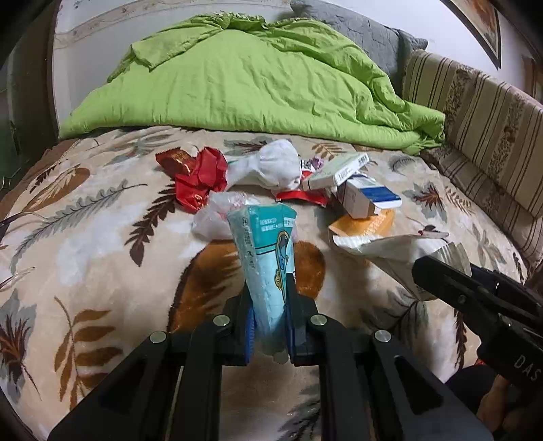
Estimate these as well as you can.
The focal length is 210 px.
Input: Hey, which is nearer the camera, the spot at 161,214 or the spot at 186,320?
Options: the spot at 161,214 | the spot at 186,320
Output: the spot at 186,320
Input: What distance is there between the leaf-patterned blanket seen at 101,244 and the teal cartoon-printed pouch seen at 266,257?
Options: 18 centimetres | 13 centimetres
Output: 18 centimetres
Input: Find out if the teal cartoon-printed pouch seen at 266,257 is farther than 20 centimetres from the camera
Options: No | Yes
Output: No
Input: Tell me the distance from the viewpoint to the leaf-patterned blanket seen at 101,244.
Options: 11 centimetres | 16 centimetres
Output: 16 centimetres
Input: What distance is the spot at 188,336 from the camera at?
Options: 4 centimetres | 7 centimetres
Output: 7 centimetres
